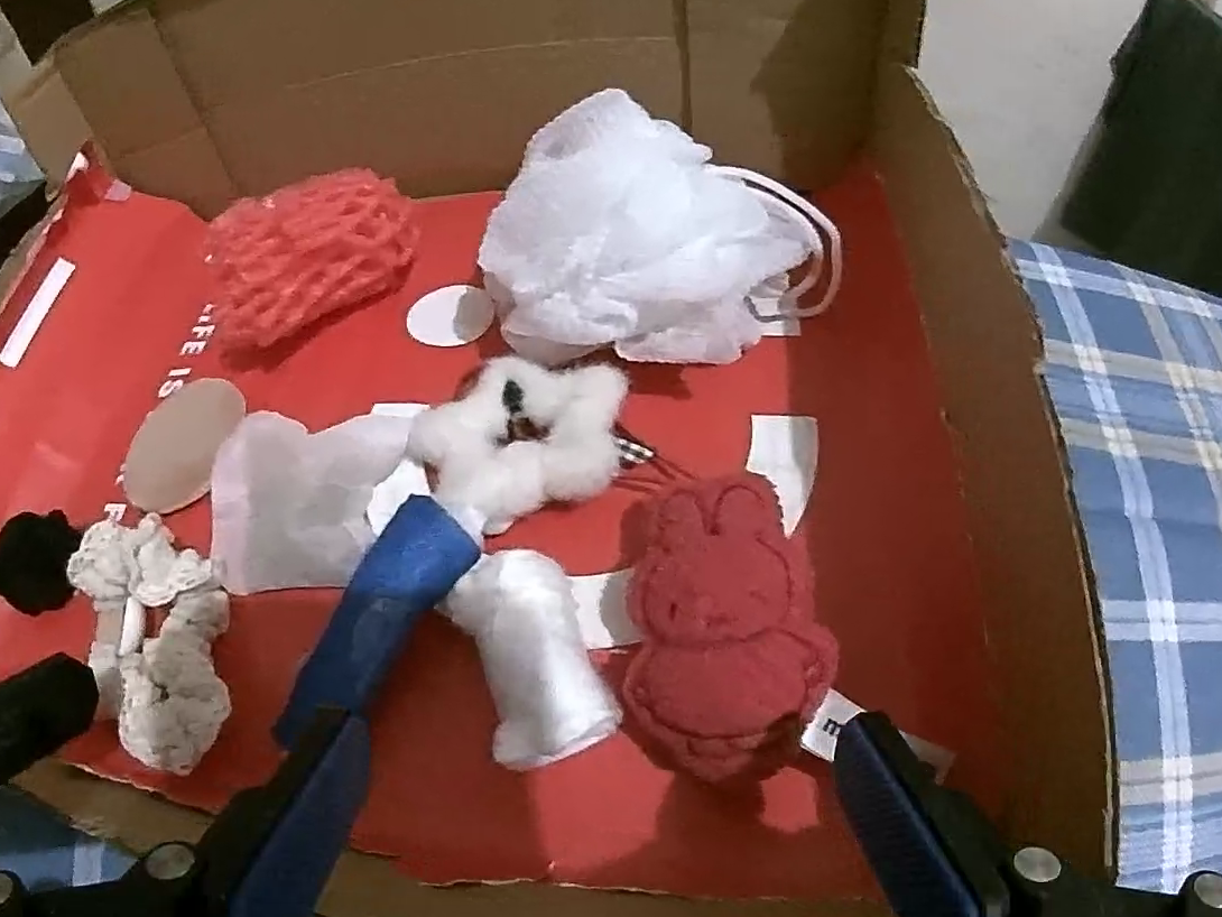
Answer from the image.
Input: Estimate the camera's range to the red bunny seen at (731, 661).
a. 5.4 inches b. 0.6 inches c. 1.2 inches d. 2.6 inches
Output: a.
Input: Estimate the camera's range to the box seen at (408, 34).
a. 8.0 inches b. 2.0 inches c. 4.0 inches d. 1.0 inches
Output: a.
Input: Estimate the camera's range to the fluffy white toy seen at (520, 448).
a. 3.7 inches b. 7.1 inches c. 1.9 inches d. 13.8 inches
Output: b.
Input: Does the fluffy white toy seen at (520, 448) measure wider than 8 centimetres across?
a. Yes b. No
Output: b.
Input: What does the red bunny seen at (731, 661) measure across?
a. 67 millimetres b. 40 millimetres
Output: b.
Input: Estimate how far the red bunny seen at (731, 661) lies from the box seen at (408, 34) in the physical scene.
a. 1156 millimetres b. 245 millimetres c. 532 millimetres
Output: b.
